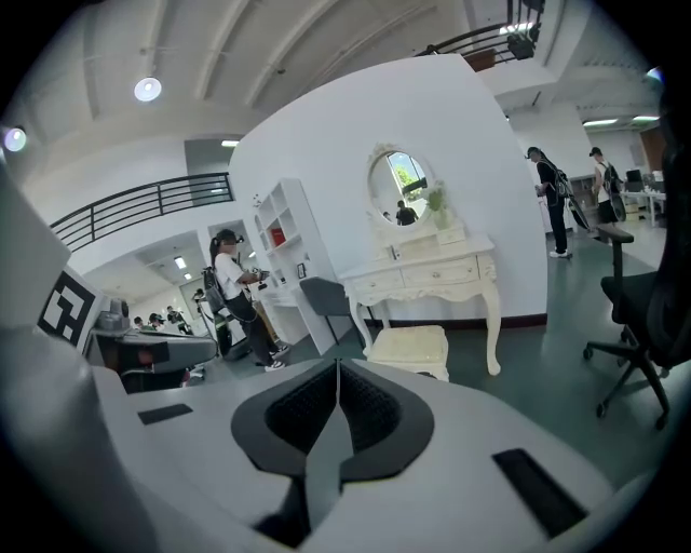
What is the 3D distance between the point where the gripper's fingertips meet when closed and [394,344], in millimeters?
787

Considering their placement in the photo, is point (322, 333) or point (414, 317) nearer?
point (414, 317)

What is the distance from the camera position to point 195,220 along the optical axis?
220.3 cm

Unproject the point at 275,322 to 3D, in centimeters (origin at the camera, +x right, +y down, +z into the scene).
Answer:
(-87.4, 59.3, 199.0)

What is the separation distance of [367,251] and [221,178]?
369.2 cm

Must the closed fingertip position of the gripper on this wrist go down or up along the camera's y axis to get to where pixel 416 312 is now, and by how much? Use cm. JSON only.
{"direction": "down", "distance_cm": 27.6}

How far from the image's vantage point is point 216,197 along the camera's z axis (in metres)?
2.719

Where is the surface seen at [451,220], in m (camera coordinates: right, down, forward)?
(0.719, -0.370, 0.939)

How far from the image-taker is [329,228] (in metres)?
1.653

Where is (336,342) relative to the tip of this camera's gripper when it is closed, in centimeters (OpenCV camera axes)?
(-6.9, 65.4, 156.6)

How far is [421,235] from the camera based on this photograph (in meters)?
1.039

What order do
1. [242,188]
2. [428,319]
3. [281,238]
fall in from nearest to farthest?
1. [428,319]
2. [281,238]
3. [242,188]

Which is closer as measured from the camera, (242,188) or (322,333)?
(322,333)

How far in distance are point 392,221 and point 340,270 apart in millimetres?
773

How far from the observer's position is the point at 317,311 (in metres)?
1.510

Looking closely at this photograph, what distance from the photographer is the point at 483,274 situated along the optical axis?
63.1cm

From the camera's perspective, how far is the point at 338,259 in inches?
68.15

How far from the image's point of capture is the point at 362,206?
1336 mm

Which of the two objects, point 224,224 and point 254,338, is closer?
point 254,338

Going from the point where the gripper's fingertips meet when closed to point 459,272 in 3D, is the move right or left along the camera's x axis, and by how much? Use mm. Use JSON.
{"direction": "right", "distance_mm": 560}

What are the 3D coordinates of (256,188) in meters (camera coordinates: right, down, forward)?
(-1.379, -1.400, 2.235)

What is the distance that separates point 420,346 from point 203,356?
801mm

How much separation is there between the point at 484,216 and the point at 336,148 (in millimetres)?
1308

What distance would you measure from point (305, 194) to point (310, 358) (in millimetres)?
1767

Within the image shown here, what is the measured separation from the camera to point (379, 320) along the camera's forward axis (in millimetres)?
1682

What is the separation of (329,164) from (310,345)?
1.955 metres

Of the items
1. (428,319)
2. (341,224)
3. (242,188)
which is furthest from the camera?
(242,188)
